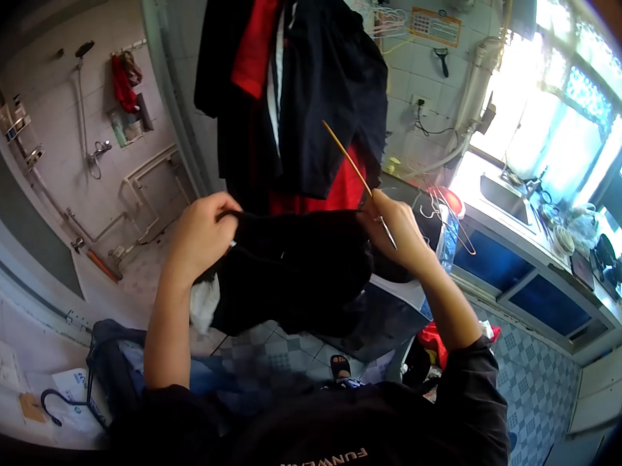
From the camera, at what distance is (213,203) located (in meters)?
0.266

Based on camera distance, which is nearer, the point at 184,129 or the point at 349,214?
the point at 349,214

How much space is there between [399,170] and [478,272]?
0.968m

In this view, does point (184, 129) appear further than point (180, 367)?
Yes

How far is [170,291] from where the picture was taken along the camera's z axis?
223mm

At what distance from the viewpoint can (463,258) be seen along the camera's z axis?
1.357 metres

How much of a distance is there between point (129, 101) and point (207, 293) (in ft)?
5.370

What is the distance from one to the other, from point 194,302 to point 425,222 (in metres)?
0.780

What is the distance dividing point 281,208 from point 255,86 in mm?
260

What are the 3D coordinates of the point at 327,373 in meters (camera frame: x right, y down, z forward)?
(0.102, 0.803, 1.203)

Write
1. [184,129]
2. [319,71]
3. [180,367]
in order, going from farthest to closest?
1. [184,129]
2. [319,71]
3. [180,367]

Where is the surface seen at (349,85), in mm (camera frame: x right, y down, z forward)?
(76, -277, 386)

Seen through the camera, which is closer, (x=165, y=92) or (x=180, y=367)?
(x=180, y=367)

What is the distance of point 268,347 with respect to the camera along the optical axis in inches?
50.34

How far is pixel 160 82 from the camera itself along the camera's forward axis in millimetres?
392

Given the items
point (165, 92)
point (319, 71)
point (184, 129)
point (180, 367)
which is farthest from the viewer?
point (184, 129)

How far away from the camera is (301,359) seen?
1.264 metres

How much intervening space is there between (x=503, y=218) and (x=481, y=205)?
18.2 cm

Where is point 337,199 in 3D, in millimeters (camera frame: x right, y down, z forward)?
(59, -74, 526)

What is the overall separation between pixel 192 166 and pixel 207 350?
119.9 centimetres

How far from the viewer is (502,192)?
1153 mm

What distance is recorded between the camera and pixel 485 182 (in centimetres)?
119.9

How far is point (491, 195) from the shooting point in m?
1.145
